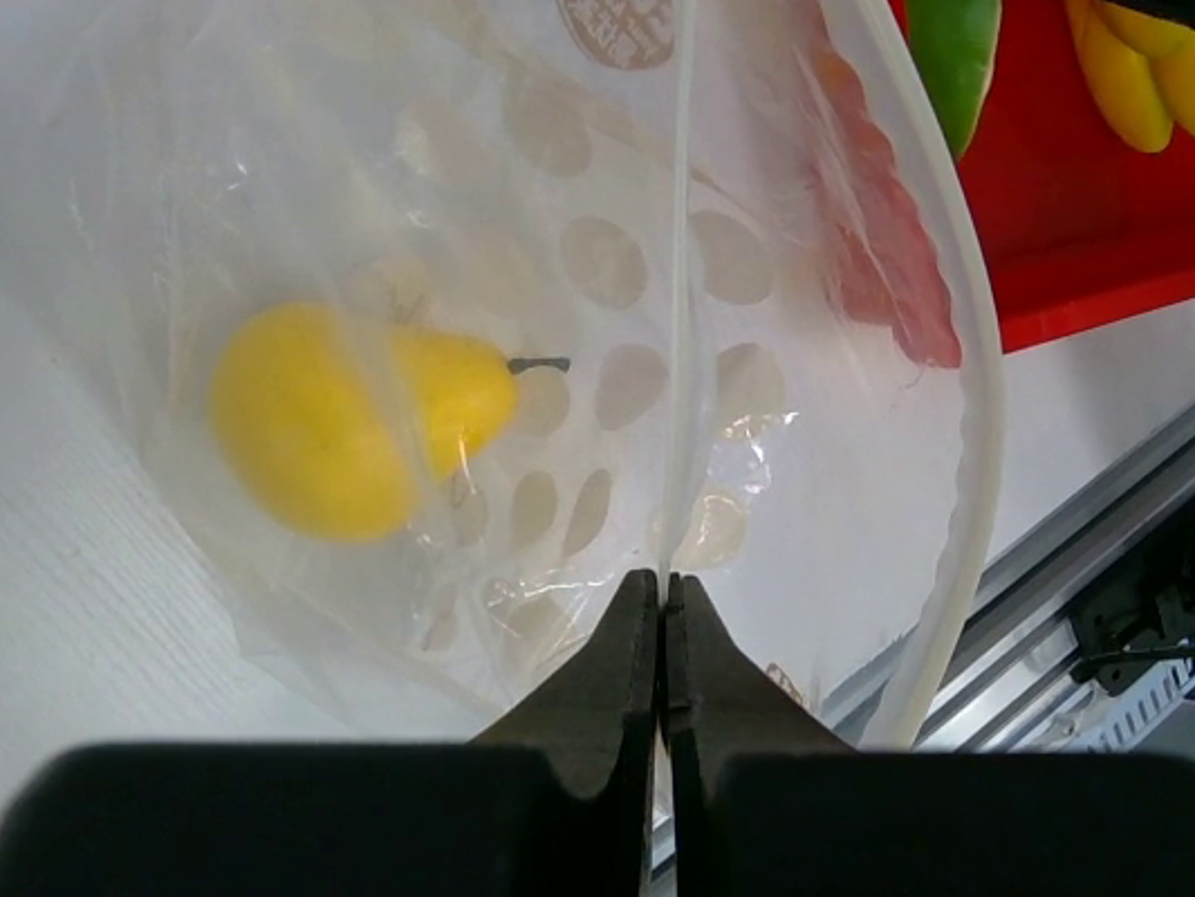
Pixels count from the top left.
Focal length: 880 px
Operator: Would the robot find the yellow pear-shaped plastic toy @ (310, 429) narrow enough for its fingers, which open to 2 in?
A) Yes B) No
Robot: B)
Operator: to bring the yellow pear-shaped plastic toy to the red rectangular plastic tray @ (1097, 229), closer to camera or farther from camera?
A) closer B) farther
Robot: B)
Operator: Look at the yellow pear-shaped plastic toy: is the red rectangular plastic tray @ (1097, 229) to its left or its right in the photo?
A) left B) right
Robot: B)
